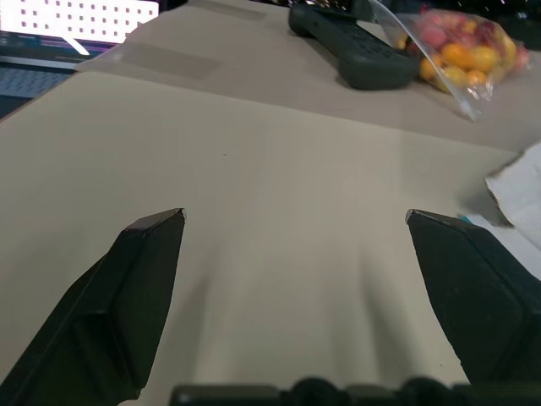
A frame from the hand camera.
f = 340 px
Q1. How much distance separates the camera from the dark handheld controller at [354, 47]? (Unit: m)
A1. 0.326

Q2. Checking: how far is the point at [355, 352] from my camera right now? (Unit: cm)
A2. 13.3

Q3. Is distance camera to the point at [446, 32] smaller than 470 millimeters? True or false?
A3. True

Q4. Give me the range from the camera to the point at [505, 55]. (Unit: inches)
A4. 13.5

